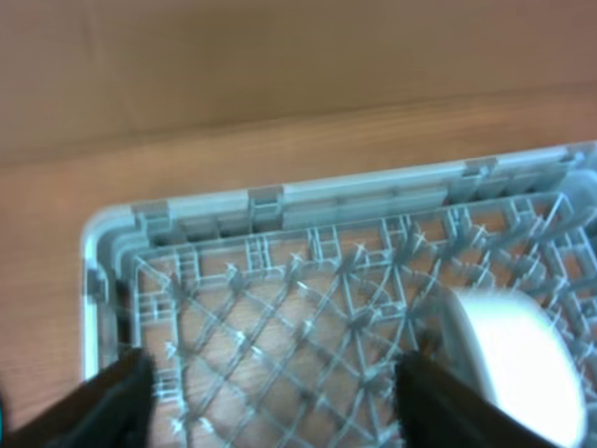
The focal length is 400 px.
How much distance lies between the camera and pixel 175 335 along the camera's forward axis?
36.9 cm

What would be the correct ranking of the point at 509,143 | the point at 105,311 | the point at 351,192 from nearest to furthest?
the point at 105,311
the point at 351,192
the point at 509,143

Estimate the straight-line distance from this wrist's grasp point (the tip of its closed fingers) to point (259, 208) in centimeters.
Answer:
26.7

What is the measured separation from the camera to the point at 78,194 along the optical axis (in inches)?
16.76

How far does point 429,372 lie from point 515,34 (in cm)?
43.8

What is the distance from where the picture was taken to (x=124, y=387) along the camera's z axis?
0.079 meters

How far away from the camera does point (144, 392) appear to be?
94mm

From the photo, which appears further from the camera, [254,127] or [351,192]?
[254,127]

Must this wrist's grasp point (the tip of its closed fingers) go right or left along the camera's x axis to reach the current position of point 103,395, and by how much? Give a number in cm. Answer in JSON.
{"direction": "left", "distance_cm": 2.9}

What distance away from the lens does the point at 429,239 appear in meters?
0.432

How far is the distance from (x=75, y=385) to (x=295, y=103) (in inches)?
14.28

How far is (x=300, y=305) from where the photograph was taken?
0.396m

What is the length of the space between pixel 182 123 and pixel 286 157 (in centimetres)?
12.4

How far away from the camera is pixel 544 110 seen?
503 millimetres

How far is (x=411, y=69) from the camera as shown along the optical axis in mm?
435

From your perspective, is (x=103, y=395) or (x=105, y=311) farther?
(x=105, y=311)

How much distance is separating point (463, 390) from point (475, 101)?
0.499 m

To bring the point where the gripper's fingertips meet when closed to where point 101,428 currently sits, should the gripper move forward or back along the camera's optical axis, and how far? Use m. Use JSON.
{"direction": "back", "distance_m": 0.025}

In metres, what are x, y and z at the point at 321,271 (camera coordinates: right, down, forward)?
(0.022, 0.048, 0.408)

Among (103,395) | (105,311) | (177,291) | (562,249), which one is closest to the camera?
(103,395)

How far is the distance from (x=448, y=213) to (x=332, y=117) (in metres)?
0.170

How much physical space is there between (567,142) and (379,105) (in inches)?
8.78

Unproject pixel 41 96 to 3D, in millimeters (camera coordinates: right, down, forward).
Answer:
(-247, -123, 370)

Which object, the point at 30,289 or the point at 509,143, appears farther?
the point at 509,143

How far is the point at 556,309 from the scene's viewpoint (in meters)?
0.408

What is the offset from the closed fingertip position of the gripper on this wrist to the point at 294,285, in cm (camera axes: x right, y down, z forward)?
(0.1, 2.7, 30.8)

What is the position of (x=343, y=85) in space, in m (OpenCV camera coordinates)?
(0.049, -0.151, 0.441)
